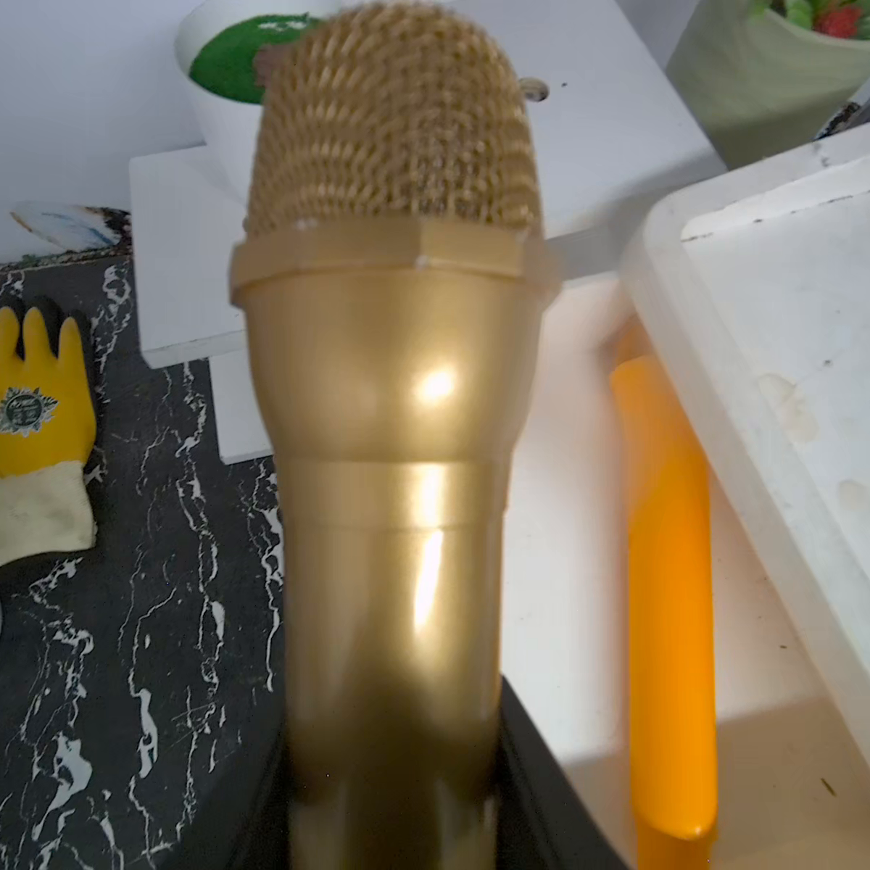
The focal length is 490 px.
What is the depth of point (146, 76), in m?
0.381
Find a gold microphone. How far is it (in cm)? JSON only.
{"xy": [393, 270], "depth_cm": 5.8}
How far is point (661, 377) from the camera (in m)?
0.222
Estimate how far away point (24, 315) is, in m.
0.448
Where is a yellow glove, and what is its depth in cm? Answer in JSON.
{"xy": [26, 400], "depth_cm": 40.7}
